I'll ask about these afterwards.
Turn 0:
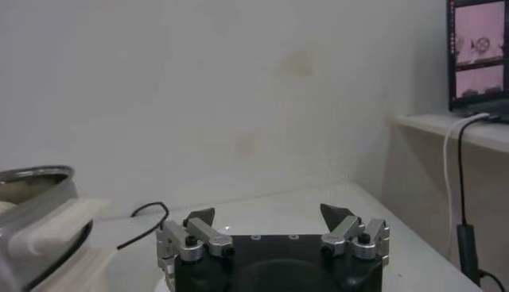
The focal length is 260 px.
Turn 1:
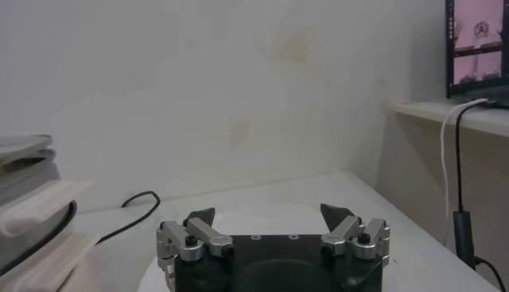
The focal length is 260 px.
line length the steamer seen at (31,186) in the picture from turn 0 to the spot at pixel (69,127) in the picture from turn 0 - 270 millimetres
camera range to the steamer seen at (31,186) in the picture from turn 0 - 389 millimetres
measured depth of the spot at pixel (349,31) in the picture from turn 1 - 584 millimetres
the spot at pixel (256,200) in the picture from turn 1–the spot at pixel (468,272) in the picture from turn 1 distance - 384 millimetres
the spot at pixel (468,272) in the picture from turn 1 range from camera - 326 millimetres
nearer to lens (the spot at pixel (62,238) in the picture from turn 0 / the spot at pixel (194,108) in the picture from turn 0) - the spot at pixel (62,238) in the picture from turn 0
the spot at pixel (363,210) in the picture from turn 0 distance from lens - 548 millimetres
